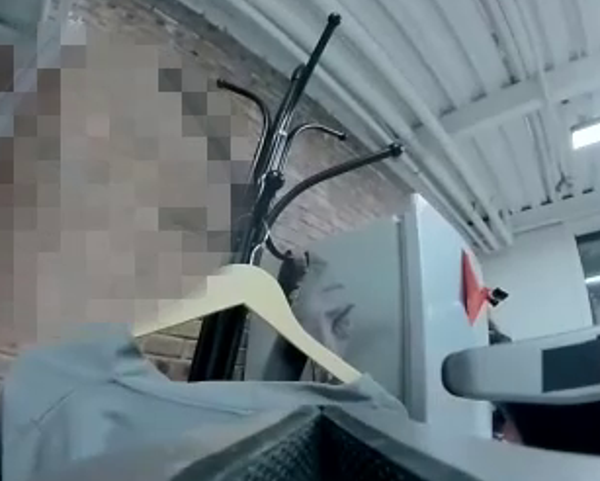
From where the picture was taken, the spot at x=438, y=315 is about 1.7 feet away.
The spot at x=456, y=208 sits 7.7 feet from the camera.
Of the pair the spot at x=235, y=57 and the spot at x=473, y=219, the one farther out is the spot at x=473, y=219.
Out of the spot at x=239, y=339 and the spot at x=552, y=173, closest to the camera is the spot at x=239, y=339.
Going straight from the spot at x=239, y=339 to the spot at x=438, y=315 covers 1.2 feet.
